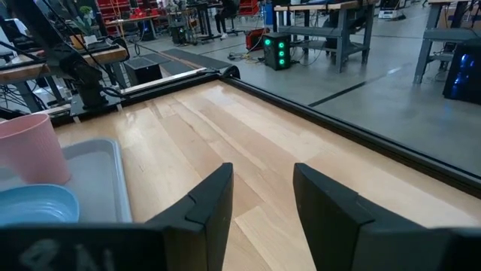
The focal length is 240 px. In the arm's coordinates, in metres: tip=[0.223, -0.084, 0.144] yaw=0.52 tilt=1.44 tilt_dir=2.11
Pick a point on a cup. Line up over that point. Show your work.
Cup: pixel (31, 150)
Spot straight below the gripper: below the image
Error right in the image ≈ -0.323 m
Error up in the image ≈ 0.198 m
Image right, in the arm's axes = (cos(yaw), sin(yaw)) = (cos(0.52), sin(0.52)) = (0.868, 0.497)
Image up, in the arm's axes = (-sin(yaw), cos(yaw)) = (-0.497, 0.868)
Move = error right × image right + error up × image up = -0.323 × (0.868, 0.497) + 0.198 × (-0.497, 0.868) = (-0.379, 0.011) m
Goal = tip + move = (0.223, -0.084) + (-0.379, 0.011) = (-0.156, -0.073) m
Distance to move = √((-0.379)² + 0.011²) = 0.379 m
Lined up before moving (within 0.02 m)? 0.379 ≥ 0.02, so no
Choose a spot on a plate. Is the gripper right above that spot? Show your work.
Plate: pixel (39, 203)
Spot straight below the gripper: below the image
Error right in the image ≈ -0.318 m
Error up in the image ≈ 0.160 m
Image right, in the arm's axes = (cos(yaw), sin(yaw)) = (cos(0.52), sin(0.52)) = (0.868, 0.497)
Image up, in the arm's axes = (-sin(yaw), cos(yaw)) = (-0.497, 0.868)
Move = error right × image right + error up × image up = -0.318 × (0.868, 0.497) + 0.160 × (-0.497, 0.868) = (-0.356, -0.019) m
Goal = tip + move = (0.223, -0.084) + (-0.356, -0.019) = (-0.133, -0.103) m
Distance to move = √((-0.356)² + (-0.019)²) = 0.357 m
Lined up (within 0.02 m)? 0.357 ≥ 0.02, so no
